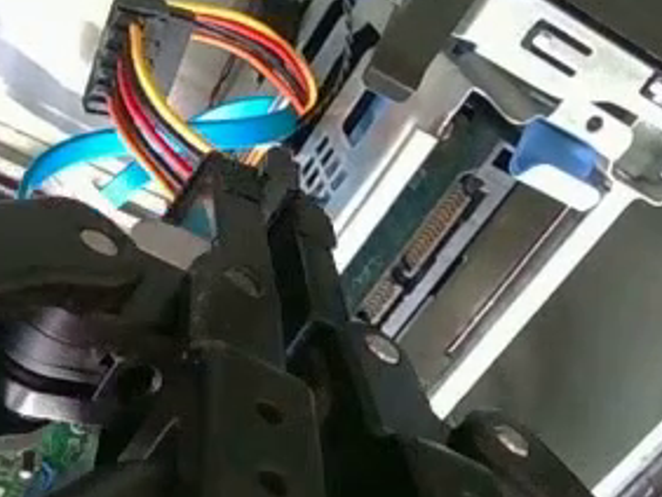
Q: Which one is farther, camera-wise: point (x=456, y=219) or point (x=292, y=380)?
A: point (x=456, y=219)
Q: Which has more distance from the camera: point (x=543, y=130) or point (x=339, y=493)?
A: point (x=543, y=130)
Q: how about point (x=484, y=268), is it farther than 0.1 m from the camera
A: yep
